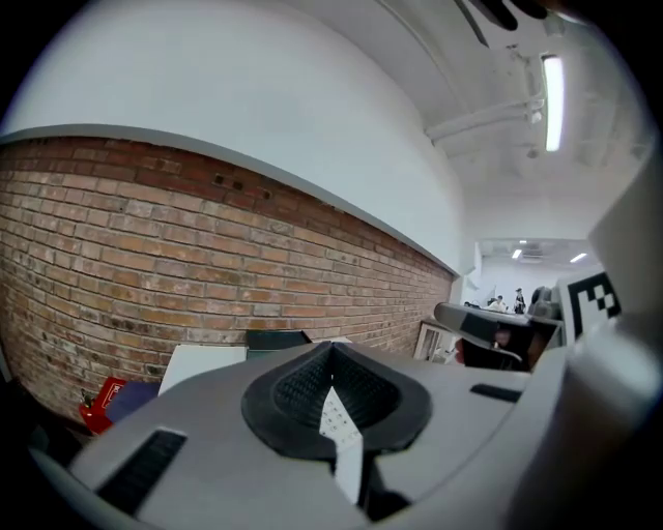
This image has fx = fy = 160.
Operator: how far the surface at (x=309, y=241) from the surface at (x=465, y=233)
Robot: 3.087 metres
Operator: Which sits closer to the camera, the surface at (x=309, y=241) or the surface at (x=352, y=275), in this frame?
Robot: the surface at (x=309, y=241)
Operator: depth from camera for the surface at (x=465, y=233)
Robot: 2.352 metres
